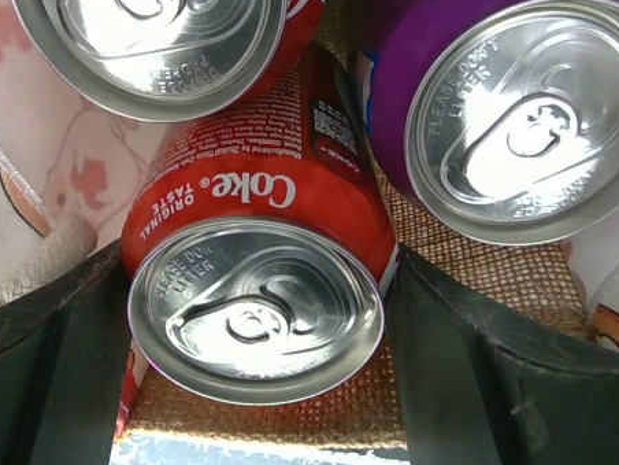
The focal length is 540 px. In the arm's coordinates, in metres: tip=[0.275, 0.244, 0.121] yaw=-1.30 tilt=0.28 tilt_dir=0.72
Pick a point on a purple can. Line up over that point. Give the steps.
Purple can: pixel (522, 100)
Going straight down, the gripper lands at: (260, 253)
Gap right in the picture ≈ 0.057 m
Gap up in the picture ≈ 0.051 m
Picture right, in the arm's axes = (cos(yaw), sin(yaw)) = (cos(-1.30), sin(-1.30)) = (0.267, -0.964)
Picture up, in the arm's axes = (-sin(yaw), cos(yaw)) = (0.964, 0.267)
Move = gap right · picture right + gap up · picture up = 0.057 · (0.267, -0.964) + 0.051 · (0.964, 0.267) = (0.064, -0.041) m
New position = tip + move = (0.275, 0.244) + (0.064, -0.041) = (0.339, 0.203) m
Length of the move = √(0.064² + (-0.041)²) = 0.076 m
Lined up already (within 0.02 m)? 0.076 ≥ 0.02, so no
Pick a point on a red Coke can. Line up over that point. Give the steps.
Red Coke can: pixel (255, 264)
Going straight down, the gripper lands at: (260, 253)
Gap right in the picture ≈ 0.005 m
Gap up in the picture ≈ 0.028 m (as if seen from straight overhead; perspective puts the point's pixel below the landing spot)
Picture right, in the arm's axes = (cos(yaw), sin(yaw)) = (cos(-1.30), sin(-1.30)) = (0.267, -0.964)
Picture up, in the arm's axes = (-sin(yaw), cos(yaw)) = (0.964, 0.267)
Move = gap right · picture right + gap up · picture up = 0.005 · (0.267, -0.964) + 0.028 · (0.964, 0.267) = (0.028, 0.003) m
New position = tip + move = (0.275, 0.244) + (0.028, 0.003) = (0.303, 0.247) m
Length of the move = √(0.028² + 0.003²) = 0.028 m
Lined up already (within 0.02 m)? 0.028 ≥ 0.02, so no
